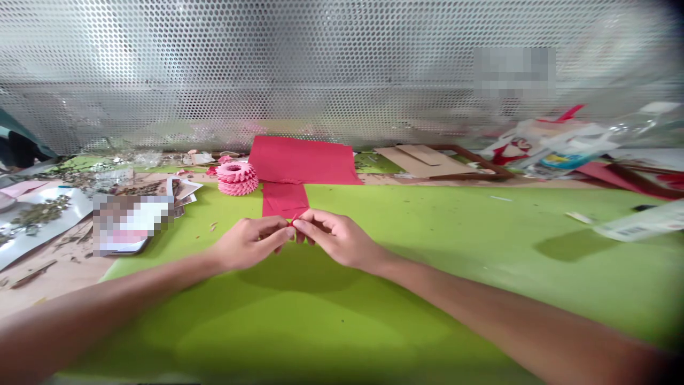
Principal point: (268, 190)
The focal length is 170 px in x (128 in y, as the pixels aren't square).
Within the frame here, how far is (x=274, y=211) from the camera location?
0.371m

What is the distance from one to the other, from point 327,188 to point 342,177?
82 millimetres

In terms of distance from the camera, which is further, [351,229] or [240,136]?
[240,136]

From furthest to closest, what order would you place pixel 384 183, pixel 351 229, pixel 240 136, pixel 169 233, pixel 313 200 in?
1. pixel 240 136
2. pixel 384 183
3. pixel 313 200
4. pixel 169 233
5. pixel 351 229

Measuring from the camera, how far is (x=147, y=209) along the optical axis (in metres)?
0.338

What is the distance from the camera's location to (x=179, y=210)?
37.0cm

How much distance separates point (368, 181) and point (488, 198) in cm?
26.7

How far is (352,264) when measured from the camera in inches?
8.07

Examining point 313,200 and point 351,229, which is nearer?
point 351,229

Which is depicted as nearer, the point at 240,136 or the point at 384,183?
the point at 384,183

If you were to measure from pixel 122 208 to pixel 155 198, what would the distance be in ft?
1.385

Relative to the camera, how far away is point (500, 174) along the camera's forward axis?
0.487 meters

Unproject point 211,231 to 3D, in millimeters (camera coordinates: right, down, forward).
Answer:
(-109, 105, 325)

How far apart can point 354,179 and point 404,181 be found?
0.142m

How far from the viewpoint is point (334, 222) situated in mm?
225

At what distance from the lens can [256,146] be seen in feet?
1.758

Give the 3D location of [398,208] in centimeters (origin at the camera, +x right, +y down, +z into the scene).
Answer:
(28.9, 5.5, 37.8)

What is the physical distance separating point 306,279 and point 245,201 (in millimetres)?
236

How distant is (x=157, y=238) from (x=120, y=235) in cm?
5.8

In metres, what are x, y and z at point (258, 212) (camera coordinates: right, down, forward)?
(-0.022, 0.066, 0.369)

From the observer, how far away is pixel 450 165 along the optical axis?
1.648 ft

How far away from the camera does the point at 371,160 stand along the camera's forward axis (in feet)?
1.892

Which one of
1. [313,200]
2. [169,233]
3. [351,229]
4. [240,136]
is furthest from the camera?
[240,136]
